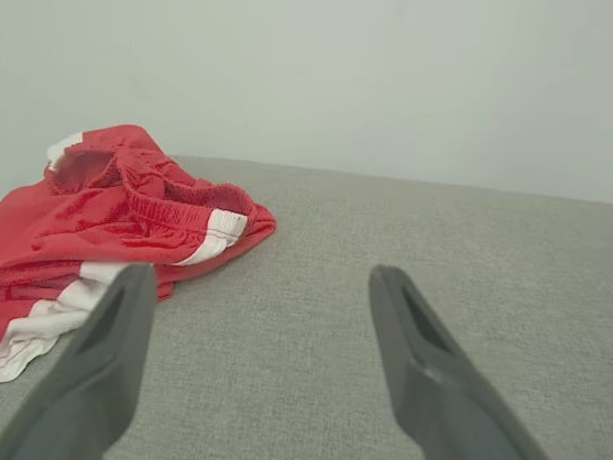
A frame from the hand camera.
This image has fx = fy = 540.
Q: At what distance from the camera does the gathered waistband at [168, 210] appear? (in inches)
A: 12.8 inches
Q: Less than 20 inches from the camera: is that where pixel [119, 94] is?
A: no
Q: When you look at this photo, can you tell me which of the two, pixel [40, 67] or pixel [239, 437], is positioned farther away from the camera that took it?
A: pixel [40, 67]
